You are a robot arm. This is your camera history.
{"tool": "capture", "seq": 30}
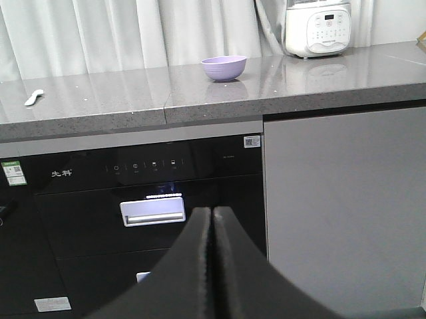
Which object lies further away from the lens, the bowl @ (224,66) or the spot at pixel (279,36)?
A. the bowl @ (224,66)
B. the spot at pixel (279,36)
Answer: B
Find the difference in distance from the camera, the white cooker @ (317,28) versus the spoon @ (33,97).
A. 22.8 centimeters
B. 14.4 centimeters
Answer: B
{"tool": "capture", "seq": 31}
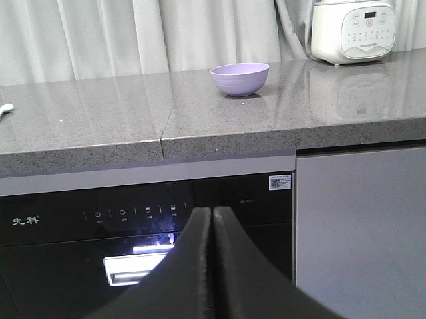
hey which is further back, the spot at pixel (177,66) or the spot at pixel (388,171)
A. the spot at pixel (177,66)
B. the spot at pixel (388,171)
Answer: A
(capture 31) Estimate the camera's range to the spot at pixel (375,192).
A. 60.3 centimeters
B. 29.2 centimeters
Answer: A
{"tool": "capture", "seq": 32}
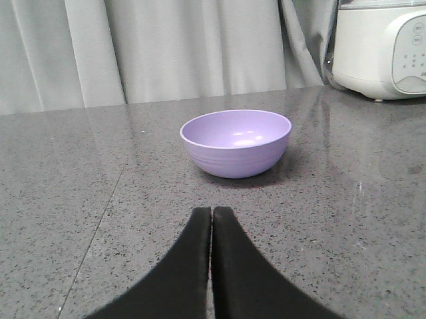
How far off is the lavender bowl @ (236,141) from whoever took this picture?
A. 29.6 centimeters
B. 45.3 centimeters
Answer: B
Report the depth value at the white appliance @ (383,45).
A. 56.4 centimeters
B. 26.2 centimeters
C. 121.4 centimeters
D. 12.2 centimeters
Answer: A
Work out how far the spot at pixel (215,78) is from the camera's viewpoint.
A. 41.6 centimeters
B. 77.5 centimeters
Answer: B
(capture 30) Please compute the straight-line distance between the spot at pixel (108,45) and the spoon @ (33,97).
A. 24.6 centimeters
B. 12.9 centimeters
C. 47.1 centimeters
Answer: C
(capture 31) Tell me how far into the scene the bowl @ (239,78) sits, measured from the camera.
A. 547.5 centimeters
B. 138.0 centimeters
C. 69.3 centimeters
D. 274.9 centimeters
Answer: C
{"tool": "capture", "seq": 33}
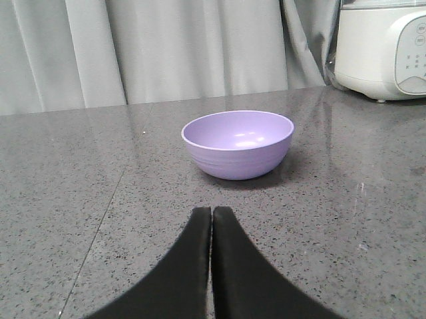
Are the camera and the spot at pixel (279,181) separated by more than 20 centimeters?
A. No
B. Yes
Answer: B
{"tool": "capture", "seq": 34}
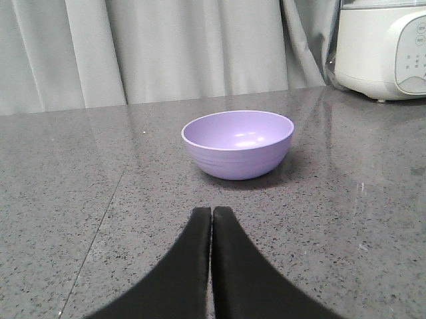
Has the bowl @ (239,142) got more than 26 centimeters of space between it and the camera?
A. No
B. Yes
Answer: B
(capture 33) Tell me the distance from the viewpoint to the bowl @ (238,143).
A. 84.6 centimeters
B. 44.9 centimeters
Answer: B
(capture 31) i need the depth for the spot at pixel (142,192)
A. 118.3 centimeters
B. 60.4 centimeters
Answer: B
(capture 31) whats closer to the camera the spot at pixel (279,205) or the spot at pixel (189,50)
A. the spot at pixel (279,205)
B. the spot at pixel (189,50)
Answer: A
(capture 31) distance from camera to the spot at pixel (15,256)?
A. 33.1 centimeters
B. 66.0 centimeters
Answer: B
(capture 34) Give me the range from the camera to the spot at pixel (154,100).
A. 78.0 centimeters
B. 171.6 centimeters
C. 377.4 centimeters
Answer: A
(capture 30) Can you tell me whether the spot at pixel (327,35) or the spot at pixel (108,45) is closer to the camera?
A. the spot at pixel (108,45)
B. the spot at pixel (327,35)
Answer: B
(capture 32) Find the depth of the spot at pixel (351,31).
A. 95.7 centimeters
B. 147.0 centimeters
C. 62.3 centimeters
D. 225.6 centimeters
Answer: C
